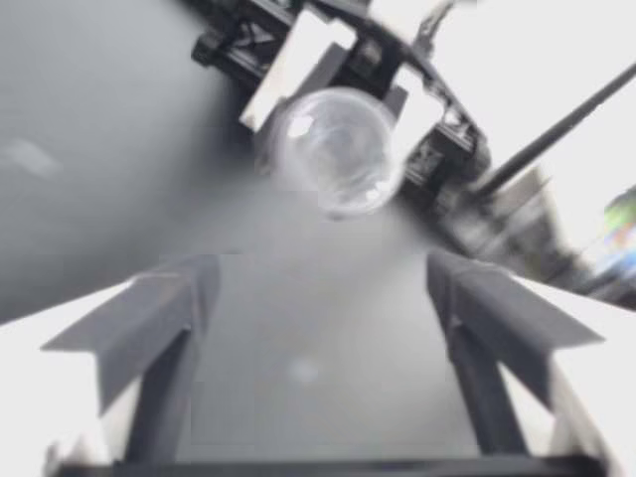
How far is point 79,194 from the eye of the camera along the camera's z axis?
36.4cm

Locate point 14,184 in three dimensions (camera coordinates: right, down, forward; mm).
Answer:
(-172, -27, 336)

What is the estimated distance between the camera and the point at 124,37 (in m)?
0.49

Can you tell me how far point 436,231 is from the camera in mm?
697

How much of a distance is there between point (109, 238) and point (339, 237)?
22.5 cm

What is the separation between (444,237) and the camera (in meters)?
0.70

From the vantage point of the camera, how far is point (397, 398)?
46.8 centimetres

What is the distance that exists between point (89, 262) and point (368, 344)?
22.1 centimetres

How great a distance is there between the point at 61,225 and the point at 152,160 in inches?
3.83

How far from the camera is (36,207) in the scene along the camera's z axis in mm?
338

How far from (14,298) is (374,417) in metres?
0.24

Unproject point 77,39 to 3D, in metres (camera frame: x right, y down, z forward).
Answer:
(-0.182, -0.137, 0.443)

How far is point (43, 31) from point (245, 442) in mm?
300

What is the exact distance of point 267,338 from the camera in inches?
16.05

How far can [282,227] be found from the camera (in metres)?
0.49

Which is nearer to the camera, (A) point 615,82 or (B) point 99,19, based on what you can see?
(B) point 99,19

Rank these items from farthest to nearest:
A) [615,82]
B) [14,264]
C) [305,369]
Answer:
[615,82] > [305,369] > [14,264]

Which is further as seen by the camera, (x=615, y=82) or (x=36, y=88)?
(x=615, y=82)

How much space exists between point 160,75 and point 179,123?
0.05 m

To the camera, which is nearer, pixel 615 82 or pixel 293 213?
pixel 293 213

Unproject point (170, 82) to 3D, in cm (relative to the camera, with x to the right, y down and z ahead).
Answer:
(-13.1, -11.9, 49.6)

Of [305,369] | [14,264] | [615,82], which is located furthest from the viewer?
[615,82]

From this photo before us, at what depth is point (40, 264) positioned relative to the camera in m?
0.32
